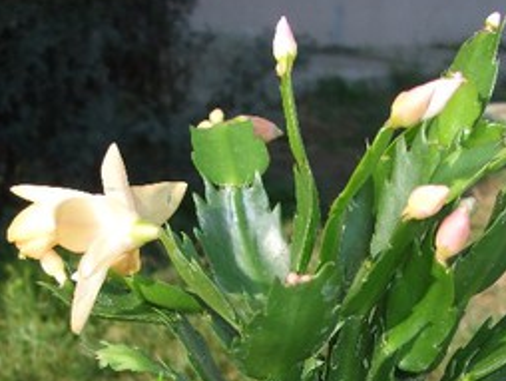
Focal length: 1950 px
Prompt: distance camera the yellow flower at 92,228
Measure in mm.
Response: Approximately 636 mm.

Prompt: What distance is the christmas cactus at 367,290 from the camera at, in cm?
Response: Roughly 66.7 cm from the viewpoint.

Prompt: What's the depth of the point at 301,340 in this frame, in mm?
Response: Approximately 637 mm.

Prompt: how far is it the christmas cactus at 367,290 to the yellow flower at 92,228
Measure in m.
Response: Straight line: 0.097 m.

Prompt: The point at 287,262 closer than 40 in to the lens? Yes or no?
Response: Yes.

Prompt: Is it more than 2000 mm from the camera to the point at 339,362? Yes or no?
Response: No.

